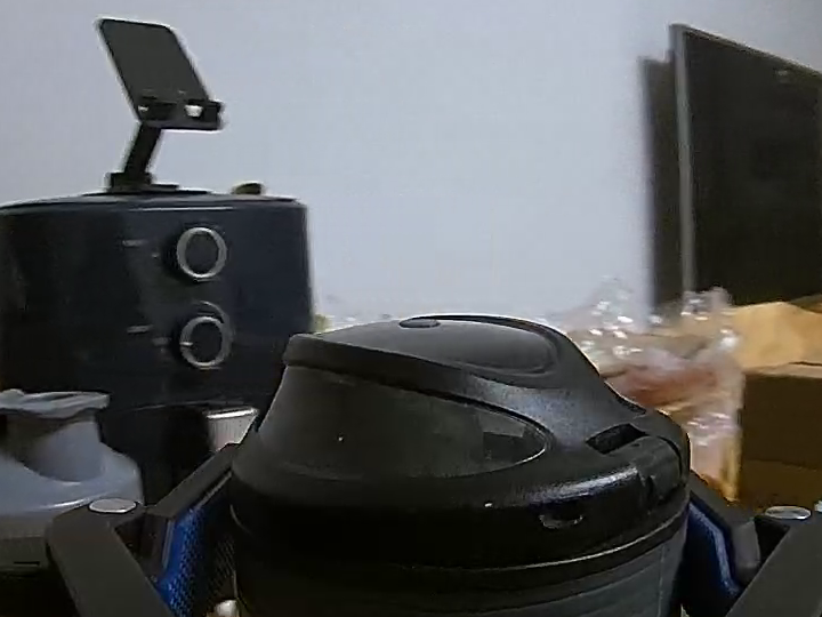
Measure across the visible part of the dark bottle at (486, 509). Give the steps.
Actual span: about 5.6 cm
Edge pixels: (230, 506), (686, 512)
Span in the image = sqrt((686 - 230)^2 + (512 - 506)^2) = 456 px
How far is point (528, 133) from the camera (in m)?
1.353
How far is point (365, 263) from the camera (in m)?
1.152
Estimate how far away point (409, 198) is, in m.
1.199
